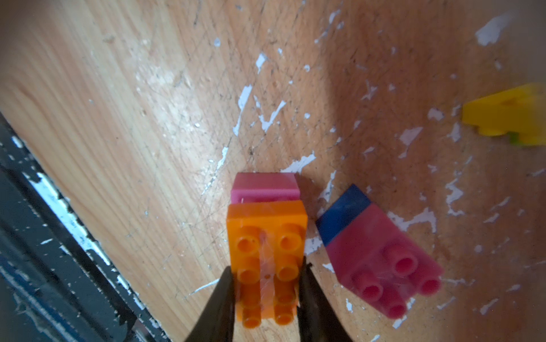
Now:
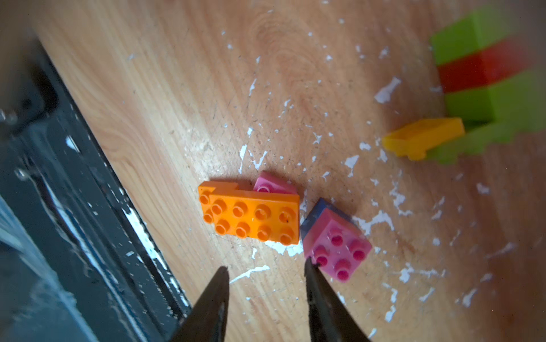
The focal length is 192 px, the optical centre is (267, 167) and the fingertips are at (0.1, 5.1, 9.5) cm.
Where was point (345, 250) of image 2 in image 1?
[405, 276]
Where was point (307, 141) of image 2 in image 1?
[354, 96]
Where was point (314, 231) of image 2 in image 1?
[354, 240]
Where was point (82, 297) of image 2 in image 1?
out of view
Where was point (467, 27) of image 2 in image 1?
out of view
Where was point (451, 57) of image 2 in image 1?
out of view
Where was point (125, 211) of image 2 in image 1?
[28, 176]
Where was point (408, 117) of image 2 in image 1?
[511, 76]
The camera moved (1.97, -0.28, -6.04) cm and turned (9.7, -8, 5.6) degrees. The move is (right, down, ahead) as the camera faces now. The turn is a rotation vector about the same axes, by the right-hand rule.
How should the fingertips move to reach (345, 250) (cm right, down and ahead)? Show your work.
In image 1: (405, 276)
Lens distortion: small
Corrected for the turn = (405, 276) rotated by (-9.7, 8, -5.6) degrees = (488, 324)
Shift in x = 488 - 345 = 143 px
Pixels from centre = 488 - 267 = 221 px
Depth = (focal length × move right - pixels from centre × move ahead) / shift = (192 × 1.97 - 221 × (-6.04)) / 143 = (378.24 - (-1334.84)) / 143 = 1713.08 / 143 = 12.0 cm
Right of the camera ≈ 4.9 cm
Down from the camera ≈ 4.9 cm
Offset = (right, down, depth) - fingertips = (4.9, 4.9, 12.0) - (0.1, 5.1, 9.5) = (4.8, -0.2, 2.5) cm
Is that point where the fingertips would close? no
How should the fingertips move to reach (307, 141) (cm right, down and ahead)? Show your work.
In image 1: (354, 96)
Lens distortion: small
Corrected for the turn = (354, 96) rotated by (-9.7, 8, -5.6) degrees = (377, 118)
Shift in x = 377 - 307 = 70 px
Pixels from centre = 377 - 267 = 110 px
Depth = (focal length × move right - pixels from centre × move ahead) / shift = (192 × 1.97 - 110 × (-6.04)) / 70 = (378.24 - (-664.4)) / 70 = 1042.64 / 70 = 14.9 cm
Right of the camera = (x - centre x) × depth / focal length = (307 - 267) × 14.9 / 192 = 3.1 cm
Down from the camera = (y - centre y) × depth / focal length = (141 - 167) × 14.9 / 192 = -2.0 cm
Offset = (right, down, depth) - fingertips = (3.1, -2.0, 14.9) - (0.1, 5.1, 9.5) = (3.0, -7.1, 5.4) cm
Is that point where the fingertips would close? no
